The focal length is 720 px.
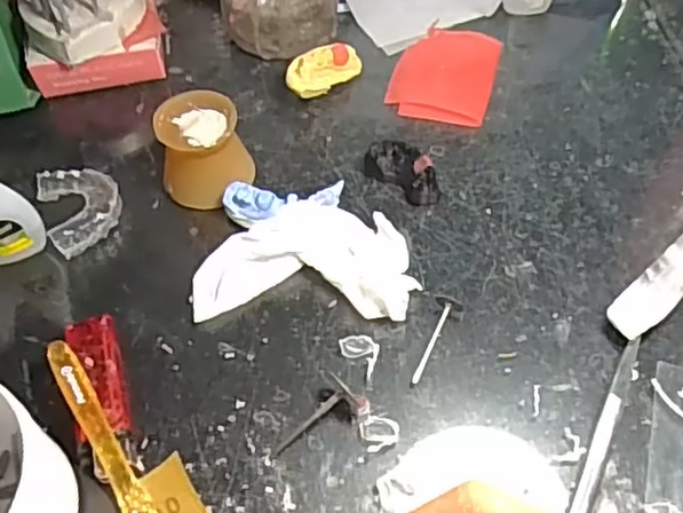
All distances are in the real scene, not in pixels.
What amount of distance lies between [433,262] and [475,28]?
0.202 metres

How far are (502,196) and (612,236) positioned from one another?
64mm

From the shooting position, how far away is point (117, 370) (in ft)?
1.133

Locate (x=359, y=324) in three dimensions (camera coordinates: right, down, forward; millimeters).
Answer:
(9, 35, 365)

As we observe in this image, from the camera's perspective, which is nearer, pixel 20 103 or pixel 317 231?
pixel 317 231

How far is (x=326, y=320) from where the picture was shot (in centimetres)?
36.8

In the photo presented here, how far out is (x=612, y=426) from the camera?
1.074ft

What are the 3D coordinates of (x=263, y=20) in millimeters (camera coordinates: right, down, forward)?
(-48, -148, 451)

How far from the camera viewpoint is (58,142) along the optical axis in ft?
1.504

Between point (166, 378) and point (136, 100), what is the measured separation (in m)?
0.201

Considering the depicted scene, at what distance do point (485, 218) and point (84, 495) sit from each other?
246mm

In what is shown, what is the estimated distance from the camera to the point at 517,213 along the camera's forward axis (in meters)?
0.403

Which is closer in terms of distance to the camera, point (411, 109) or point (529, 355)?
point (529, 355)

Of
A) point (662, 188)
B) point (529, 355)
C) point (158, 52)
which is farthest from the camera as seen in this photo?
point (158, 52)

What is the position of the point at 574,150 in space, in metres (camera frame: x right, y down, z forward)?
(0.140, -0.064, 0.428)

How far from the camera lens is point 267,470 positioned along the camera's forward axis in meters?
0.322

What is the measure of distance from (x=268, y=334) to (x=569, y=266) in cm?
16.3

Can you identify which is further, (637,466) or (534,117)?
(534,117)

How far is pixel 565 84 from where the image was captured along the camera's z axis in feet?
1.518

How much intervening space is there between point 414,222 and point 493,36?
0.560 feet

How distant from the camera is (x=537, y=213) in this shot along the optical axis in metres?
0.403

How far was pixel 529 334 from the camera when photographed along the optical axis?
359mm

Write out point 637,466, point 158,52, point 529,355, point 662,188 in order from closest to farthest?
point 637,466
point 529,355
point 662,188
point 158,52
